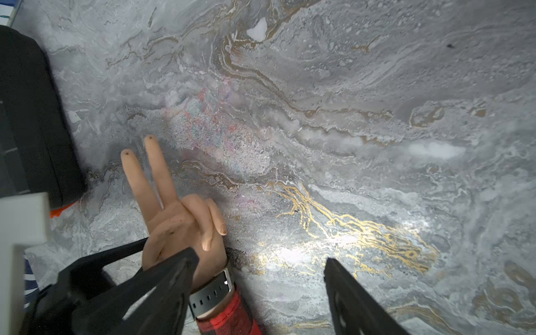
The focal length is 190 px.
**Question:** how much further does the gripper need to advance to be level with the watch
**Answer:** Approx. 5 centimetres.

**Question:** how much further does the gripper need to advance to be level with the large black tool case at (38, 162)
**Answer:** Approx. 20 centimetres.

**Question:** Tell me the sideways distance I'd have to cover to line up with the large black tool case.
**Answer:** Left: 35 centimetres.

**Question:** how much do i slide the jaws over and up or down so they're lined up on the watch
**Answer:** Left: 5 centimetres; down: 12 centimetres.

